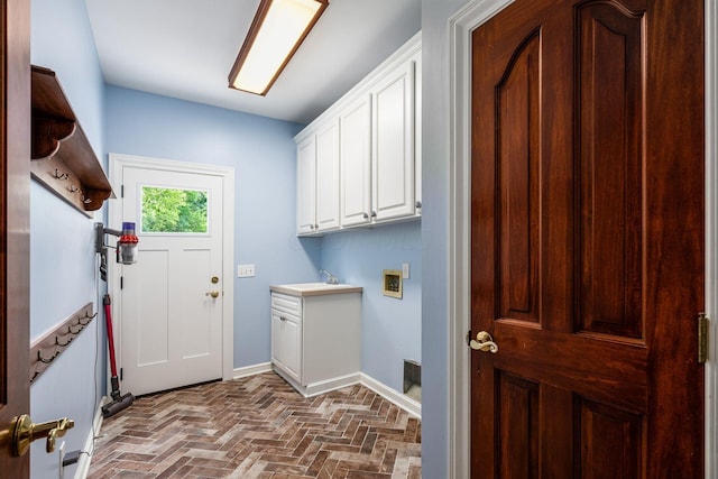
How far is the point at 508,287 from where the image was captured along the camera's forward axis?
4.22ft

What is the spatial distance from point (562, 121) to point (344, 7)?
1562mm

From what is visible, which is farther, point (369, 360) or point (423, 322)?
point (369, 360)

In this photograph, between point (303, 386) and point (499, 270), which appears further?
point (303, 386)

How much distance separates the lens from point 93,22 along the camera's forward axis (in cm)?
224

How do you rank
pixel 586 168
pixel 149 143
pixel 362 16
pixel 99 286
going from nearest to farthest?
pixel 586 168
pixel 362 16
pixel 99 286
pixel 149 143

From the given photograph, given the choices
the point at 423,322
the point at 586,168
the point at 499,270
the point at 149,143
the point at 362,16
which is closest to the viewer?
the point at 586,168

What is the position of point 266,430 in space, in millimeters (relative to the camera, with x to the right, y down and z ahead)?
(-667, 1374, 2469)

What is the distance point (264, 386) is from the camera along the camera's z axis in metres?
3.29

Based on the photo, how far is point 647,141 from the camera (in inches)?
36.5

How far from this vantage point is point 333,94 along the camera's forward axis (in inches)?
129

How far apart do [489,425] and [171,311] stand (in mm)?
2952

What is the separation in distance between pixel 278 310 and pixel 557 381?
2.81 meters

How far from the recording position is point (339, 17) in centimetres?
215

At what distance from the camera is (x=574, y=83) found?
3.58ft

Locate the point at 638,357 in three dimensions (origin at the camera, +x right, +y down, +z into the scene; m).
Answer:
(0.77, 0.32, 0.94)

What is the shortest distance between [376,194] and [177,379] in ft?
8.35

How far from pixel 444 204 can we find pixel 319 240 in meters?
2.73

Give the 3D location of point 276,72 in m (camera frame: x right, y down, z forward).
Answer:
(-0.61, -1.23, 2.53)

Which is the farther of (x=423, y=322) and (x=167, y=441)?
(x=167, y=441)

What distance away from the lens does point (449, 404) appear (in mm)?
1453

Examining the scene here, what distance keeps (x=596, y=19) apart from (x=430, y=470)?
72.5 inches

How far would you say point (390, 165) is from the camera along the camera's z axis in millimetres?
2439
